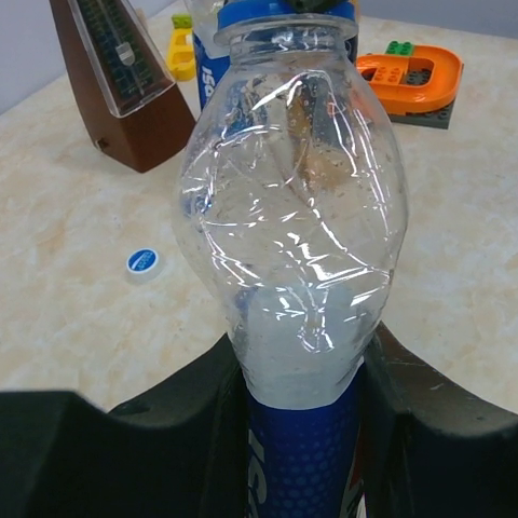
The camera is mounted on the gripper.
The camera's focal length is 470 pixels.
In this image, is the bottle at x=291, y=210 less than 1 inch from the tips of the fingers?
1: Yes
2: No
2: No
